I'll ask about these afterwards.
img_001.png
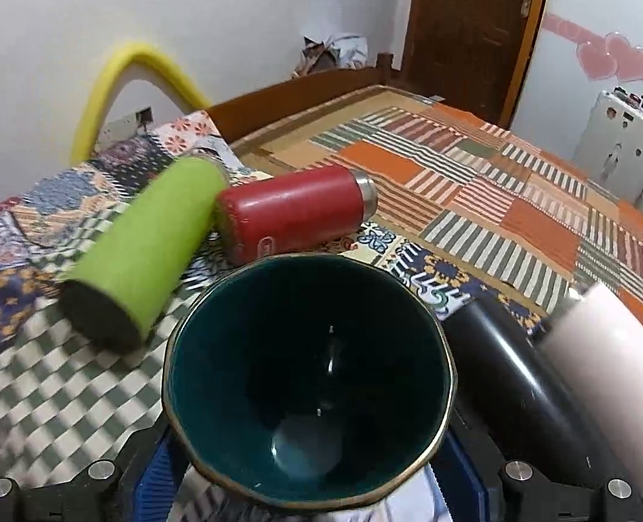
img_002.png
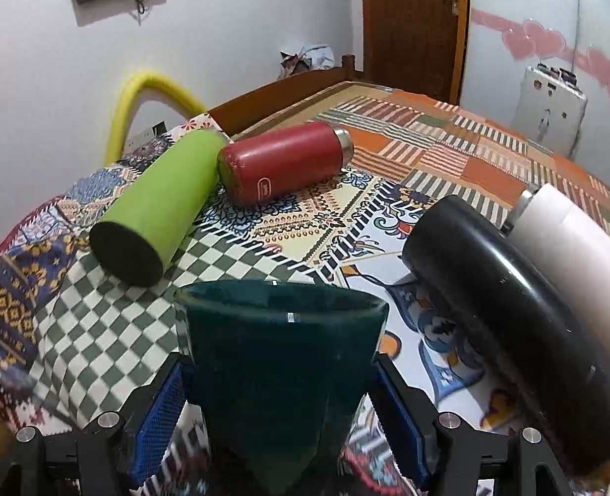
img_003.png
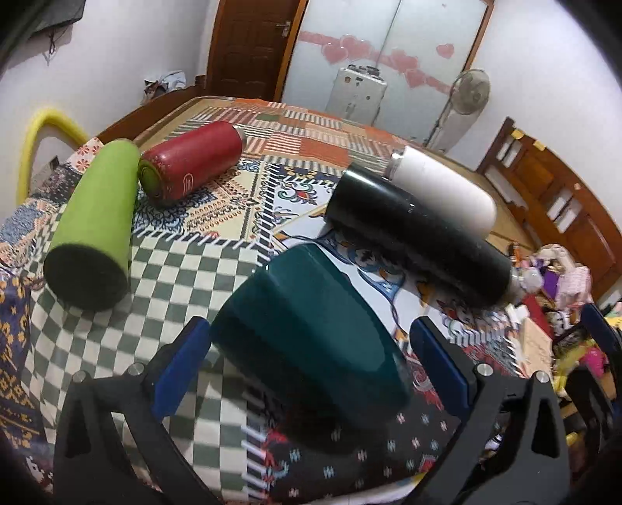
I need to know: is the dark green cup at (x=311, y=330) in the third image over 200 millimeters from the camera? No
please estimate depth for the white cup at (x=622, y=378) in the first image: Approx. 152 millimeters
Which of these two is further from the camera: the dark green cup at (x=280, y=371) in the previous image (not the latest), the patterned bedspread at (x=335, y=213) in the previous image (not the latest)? The patterned bedspread
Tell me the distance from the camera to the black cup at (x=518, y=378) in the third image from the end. Approx. 162 millimeters
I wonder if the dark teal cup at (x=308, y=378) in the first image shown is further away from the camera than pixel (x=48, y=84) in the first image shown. No
